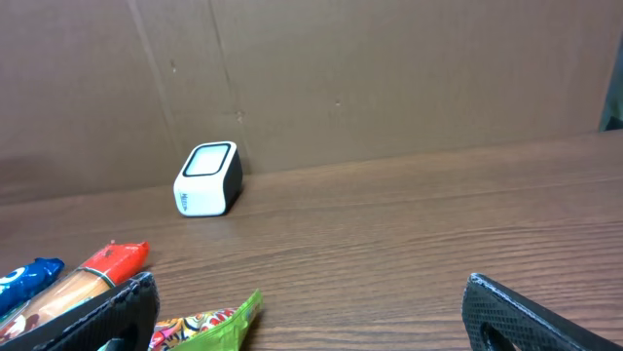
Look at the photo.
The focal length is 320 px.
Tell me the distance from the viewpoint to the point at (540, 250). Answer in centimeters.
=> 34.0 centimeters
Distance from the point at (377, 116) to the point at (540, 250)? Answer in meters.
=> 0.341 meters
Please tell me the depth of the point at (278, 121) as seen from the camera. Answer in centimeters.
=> 61.2 centimeters
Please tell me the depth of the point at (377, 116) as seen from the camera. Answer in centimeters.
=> 59.5 centimeters
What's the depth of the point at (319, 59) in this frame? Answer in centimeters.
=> 56.2 centimeters
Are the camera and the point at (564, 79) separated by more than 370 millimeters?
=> yes
